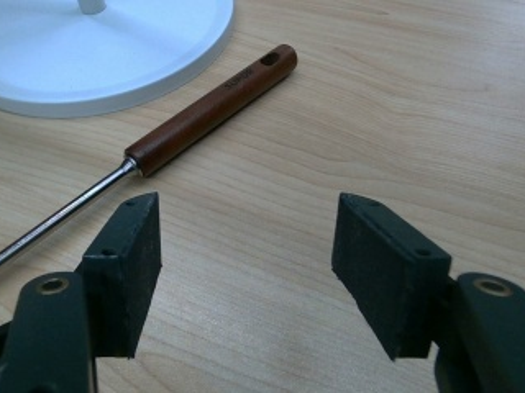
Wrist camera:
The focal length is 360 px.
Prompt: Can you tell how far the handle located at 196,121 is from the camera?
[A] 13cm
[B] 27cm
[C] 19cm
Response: C

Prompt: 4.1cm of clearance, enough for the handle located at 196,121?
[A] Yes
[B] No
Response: A

